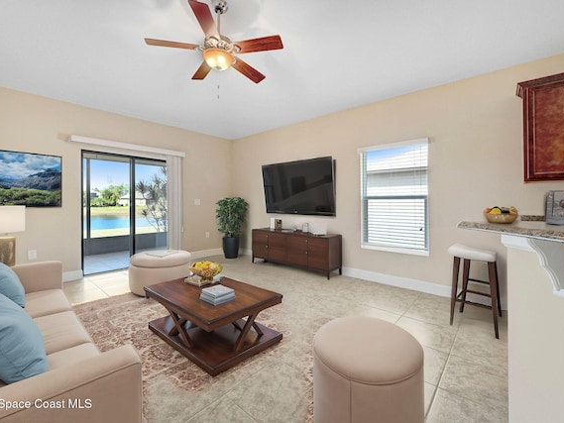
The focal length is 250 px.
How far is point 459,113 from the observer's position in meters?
3.23

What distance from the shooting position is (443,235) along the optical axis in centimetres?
338

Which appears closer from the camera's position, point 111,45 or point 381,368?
point 381,368

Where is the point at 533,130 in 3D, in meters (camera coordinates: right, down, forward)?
(2.44, -0.79, 2.54)

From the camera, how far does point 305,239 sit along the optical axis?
4303mm

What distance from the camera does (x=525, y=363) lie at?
114 cm

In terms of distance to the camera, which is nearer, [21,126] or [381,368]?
[381,368]

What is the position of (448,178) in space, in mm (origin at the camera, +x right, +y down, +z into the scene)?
(2131, -420, 3332)

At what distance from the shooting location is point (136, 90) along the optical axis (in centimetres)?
349

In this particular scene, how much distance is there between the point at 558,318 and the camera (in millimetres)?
1010

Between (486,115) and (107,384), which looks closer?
(107,384)

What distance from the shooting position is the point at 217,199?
596 cm

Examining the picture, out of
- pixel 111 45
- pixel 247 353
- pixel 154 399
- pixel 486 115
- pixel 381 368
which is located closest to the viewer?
pixel 381 368

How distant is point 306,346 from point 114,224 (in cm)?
410

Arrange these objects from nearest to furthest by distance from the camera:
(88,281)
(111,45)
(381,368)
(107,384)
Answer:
(107,384) < (381,368) < (111,45) < (88,281)

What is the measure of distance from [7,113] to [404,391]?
526 cm

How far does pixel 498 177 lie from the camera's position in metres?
3.00

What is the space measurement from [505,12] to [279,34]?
1.87m

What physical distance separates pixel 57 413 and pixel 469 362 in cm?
250

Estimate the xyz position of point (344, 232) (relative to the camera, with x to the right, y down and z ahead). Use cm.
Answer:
(104, 35, 432)

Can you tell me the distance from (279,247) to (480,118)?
133 inches

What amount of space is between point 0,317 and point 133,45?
8.57 feet

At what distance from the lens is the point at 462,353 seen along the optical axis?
210 centimetres
